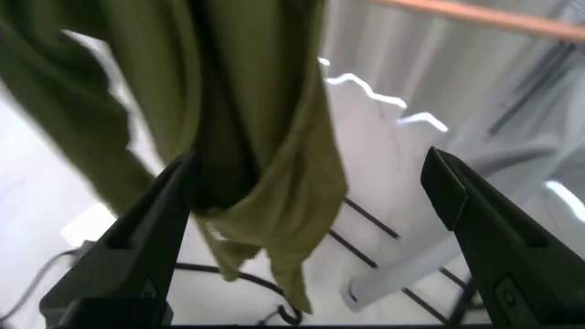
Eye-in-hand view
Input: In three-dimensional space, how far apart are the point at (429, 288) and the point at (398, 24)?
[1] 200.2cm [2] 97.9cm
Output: [2]
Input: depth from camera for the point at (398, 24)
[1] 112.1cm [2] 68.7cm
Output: [1]
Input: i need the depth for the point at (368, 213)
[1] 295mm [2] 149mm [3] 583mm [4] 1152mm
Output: [4]
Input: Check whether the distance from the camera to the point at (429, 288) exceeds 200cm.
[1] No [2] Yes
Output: [1]
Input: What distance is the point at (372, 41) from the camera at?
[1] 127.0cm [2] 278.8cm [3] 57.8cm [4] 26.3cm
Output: [1]
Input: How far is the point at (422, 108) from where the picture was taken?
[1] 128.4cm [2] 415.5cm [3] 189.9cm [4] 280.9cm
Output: [1]
